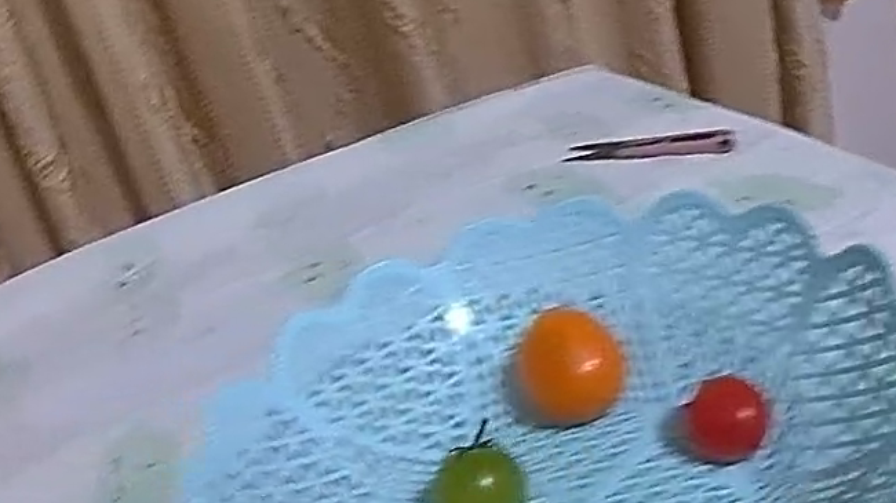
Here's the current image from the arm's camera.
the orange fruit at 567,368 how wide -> 3.6 centimetres
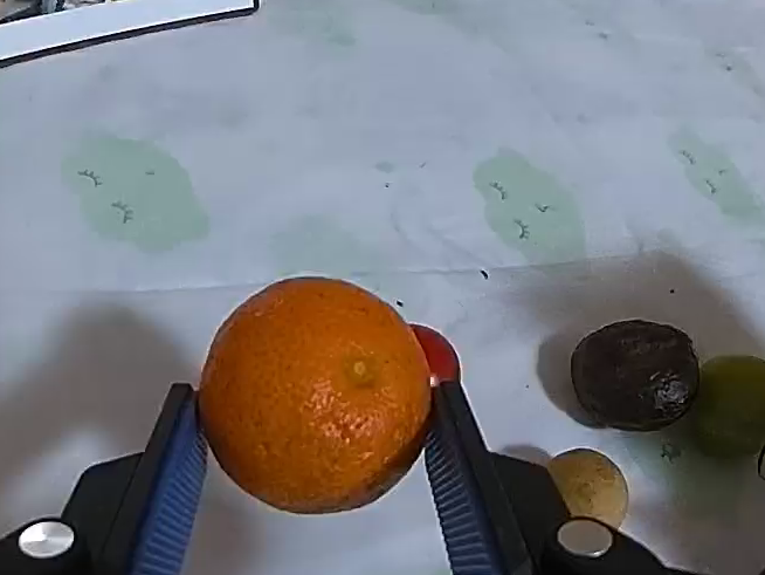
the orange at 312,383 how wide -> 3.6 centimetres
